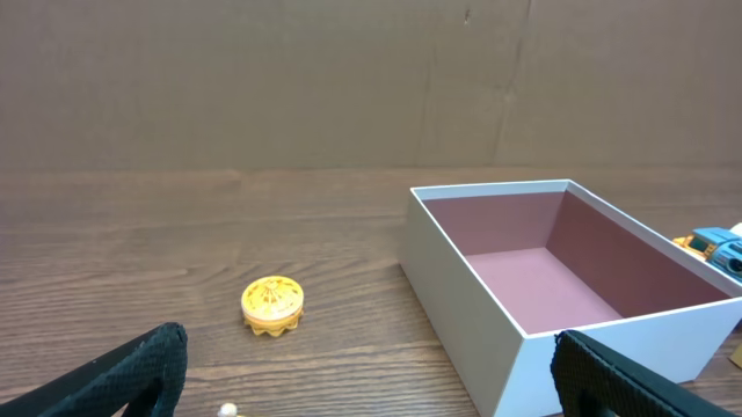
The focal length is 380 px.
[request] Which would survive longer if the image were gradually cropped from the right: the yellow round toy located at 274,294 or the blue-and-yellow toy truck located at 712,243?
[reply] the yellow round toy
[request] In a left-right mirrored copy of the photo, which side of the yellow round toy located at 274,294 is the blue-and-yellow toy truck located at 712,243 on, left or right?
[reply] left
